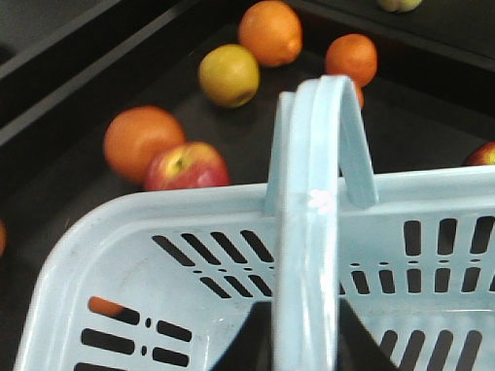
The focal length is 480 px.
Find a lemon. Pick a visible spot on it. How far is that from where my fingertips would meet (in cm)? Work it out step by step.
Where the fingertips would meet: pixel (304, 332), depth ≈ 12.0 cm
Lemon: pixel (229, 68), depth ≈ 64.1 cm
Ahead = object depth − fingertip depth = 64.1 − 12.0 = 52.1 cm
Right of the fingertips ≈ -9.8 cm
Down from the fingertips ≈ -22.3 cm
Straight-line distance = √(ahead² + right² + down²) = √(52.1² + (-9.8)² + (-22.3)²) = 57.5 cm
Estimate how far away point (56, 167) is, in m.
0.646
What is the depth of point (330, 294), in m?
0.098
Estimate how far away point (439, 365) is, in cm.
31.2
